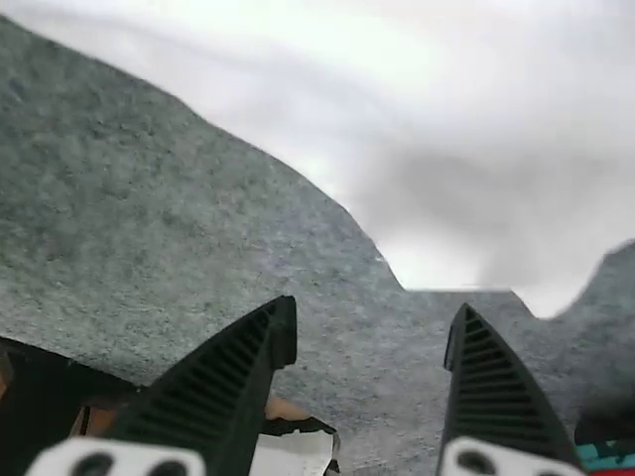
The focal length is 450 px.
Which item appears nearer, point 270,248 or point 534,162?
point 534,162

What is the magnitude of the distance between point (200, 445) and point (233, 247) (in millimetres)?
93

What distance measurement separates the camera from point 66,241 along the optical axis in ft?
0.561

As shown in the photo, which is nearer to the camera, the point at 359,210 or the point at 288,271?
the point at 359,210

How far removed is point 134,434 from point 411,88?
0.101 metres

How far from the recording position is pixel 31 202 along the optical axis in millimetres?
159

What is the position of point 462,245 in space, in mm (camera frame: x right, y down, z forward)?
(47, 2, 155)

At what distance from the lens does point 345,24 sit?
0.357 ft

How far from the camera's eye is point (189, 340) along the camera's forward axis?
21.2 cm

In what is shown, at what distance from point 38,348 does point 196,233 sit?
13.3cm

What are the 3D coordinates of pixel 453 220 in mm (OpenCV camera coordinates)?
(42, -6, 148)

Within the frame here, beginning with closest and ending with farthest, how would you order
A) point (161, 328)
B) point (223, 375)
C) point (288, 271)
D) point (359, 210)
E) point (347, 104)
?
point (223, 375) → point (347, 104) → point (359, 210) → point (288, 271) → point (161, 328)

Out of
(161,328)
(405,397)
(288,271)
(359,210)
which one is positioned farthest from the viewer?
(405,397)

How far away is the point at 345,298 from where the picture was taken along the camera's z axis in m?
0.181

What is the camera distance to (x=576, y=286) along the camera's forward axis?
0.164 m

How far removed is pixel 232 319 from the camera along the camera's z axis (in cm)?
19.8

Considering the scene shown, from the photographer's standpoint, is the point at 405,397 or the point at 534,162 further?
the point at 405,397

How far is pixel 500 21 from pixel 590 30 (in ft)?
0.070

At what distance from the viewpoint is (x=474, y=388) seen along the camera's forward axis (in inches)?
3.61

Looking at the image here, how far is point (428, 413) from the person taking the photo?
0.241 metres

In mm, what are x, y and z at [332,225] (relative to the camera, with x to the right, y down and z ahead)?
(2, -5, 154)

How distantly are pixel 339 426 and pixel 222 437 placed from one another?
0.193 metres

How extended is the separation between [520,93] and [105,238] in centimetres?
14.7
